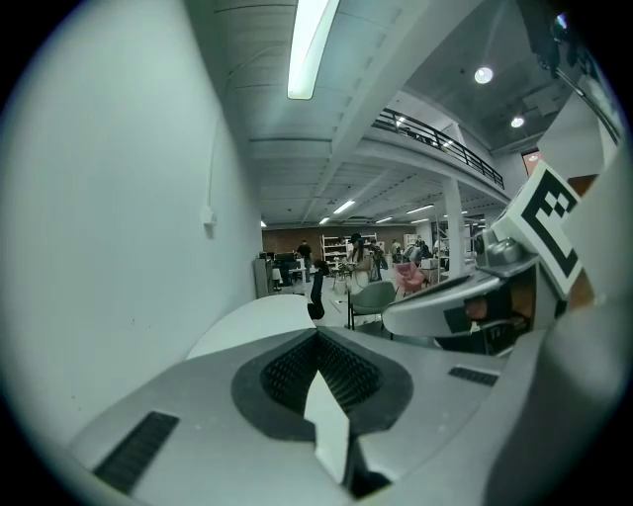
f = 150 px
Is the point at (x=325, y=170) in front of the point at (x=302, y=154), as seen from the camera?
no

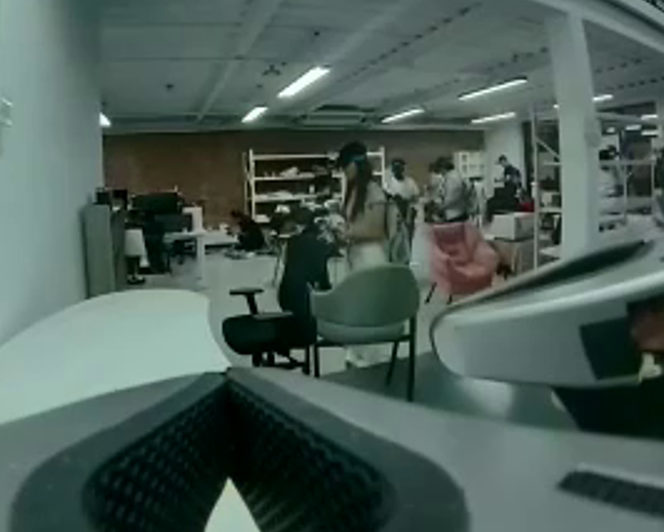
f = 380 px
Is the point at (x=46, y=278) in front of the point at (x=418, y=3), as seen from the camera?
yes

